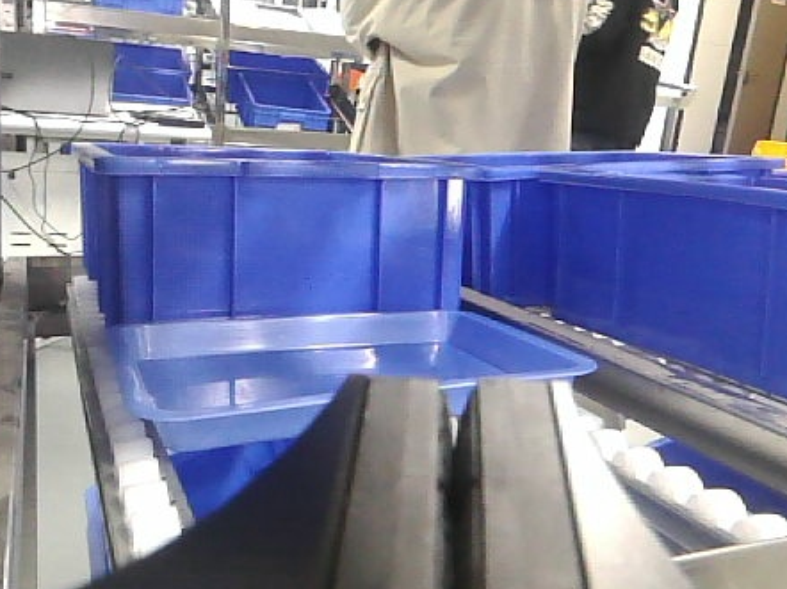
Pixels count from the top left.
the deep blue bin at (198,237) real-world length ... 0.331 meters
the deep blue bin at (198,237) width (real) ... 0.136 meters
